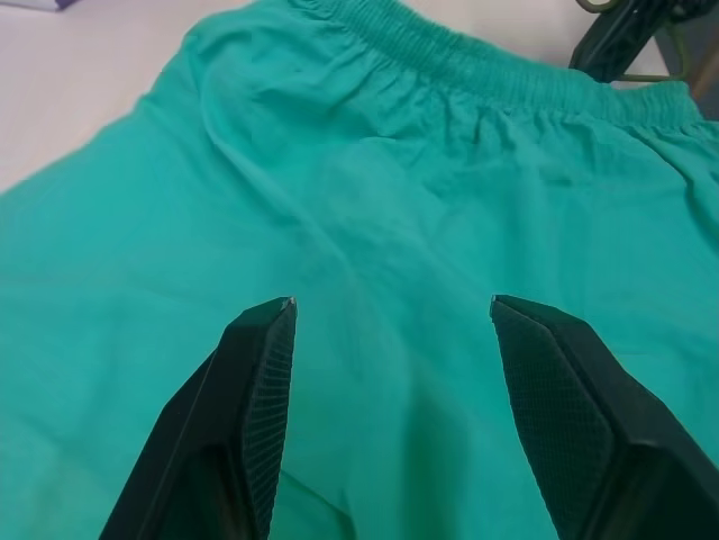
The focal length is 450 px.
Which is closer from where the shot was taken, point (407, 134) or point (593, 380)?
point (593, 380)

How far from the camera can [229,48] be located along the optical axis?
0.744 ft

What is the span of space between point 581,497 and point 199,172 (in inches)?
7.94

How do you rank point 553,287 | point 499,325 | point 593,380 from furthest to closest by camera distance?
point 553,287
point 499,325
point 593,380

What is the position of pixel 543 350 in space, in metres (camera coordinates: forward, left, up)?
(0.077, -0.032, -0.014)

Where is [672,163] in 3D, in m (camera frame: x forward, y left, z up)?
(0.208, -0.147, 0.051)

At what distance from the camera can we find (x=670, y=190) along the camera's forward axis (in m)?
0.203

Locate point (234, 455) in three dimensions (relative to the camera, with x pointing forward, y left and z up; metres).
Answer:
(0.061, 0.017, -0.025)

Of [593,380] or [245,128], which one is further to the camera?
[245,128]

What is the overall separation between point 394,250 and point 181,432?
0.426ft

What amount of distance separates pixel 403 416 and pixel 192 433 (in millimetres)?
84

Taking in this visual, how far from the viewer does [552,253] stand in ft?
0.620

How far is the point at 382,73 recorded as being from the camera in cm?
22.8

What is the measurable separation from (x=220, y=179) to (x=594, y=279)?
0.172 metres

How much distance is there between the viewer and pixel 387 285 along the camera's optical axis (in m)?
0.173

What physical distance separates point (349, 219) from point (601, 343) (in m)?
0.125

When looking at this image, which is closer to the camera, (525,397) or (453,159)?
(525,397)

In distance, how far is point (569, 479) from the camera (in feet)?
0.228

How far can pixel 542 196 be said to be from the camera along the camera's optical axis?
196mm

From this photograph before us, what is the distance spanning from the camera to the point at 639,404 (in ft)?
0.205

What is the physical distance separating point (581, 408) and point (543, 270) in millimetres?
133

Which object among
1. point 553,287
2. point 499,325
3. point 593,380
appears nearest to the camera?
point 593,380

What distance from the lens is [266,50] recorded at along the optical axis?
0.227 m
